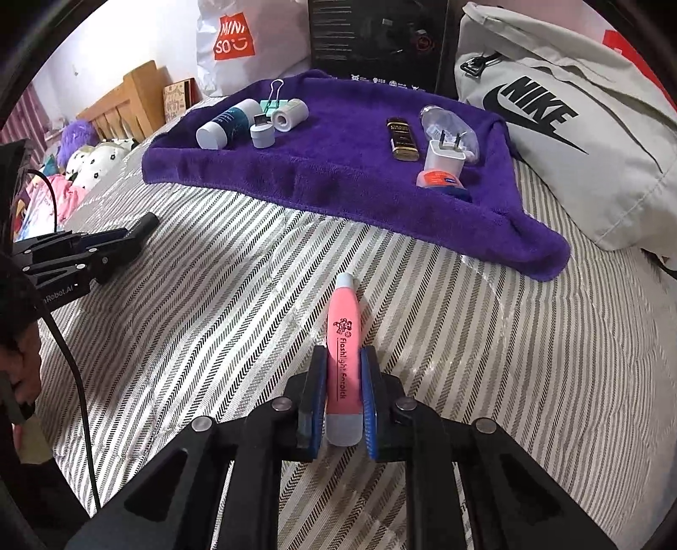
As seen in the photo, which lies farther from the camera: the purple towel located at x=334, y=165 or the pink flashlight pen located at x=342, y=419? The purple towel.
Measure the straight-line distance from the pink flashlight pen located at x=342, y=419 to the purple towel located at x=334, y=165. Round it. Approximately 14 cm.
